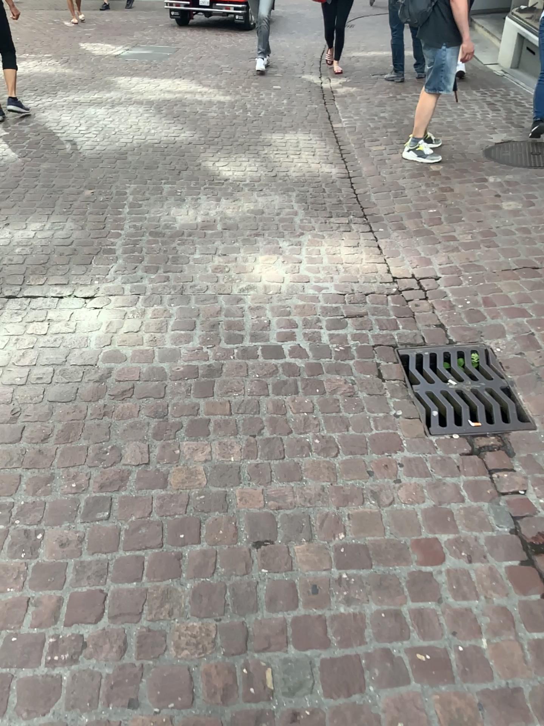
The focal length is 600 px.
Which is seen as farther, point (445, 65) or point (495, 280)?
point (445, 65)

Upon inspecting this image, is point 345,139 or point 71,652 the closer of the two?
point 71,652

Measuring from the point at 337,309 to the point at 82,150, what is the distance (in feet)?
9.23

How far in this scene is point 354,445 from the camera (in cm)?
202

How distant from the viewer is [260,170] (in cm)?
423

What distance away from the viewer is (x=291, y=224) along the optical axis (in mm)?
3475

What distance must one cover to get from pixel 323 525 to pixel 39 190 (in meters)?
3.04

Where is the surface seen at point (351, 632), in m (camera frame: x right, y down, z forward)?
(0.20, 0.68, 1.47)

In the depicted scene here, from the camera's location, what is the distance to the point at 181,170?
4.19 metres

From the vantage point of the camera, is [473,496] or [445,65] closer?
[473,496]

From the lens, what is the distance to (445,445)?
2.04 m

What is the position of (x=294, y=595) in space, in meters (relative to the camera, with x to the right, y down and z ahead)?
(0.06, 0.62, 1.55)

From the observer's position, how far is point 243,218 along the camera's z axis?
139 inches

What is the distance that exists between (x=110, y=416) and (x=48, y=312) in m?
0.79

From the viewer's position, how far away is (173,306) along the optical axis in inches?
106

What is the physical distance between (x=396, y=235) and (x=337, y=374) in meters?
1.33

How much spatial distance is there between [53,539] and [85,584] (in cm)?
19

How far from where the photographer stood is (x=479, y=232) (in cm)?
332

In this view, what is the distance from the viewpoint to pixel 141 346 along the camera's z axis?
2439 millimetres

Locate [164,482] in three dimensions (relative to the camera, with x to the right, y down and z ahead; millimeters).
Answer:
(-329, 392, 1861)

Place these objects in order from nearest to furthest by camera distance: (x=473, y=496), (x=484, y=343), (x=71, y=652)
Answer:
1. (x=71, y=652)
2. (x=473, y=496)
3. (x=484, y=343)

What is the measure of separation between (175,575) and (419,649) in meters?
0.64

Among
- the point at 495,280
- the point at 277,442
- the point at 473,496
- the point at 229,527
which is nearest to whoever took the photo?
the point at 229,527
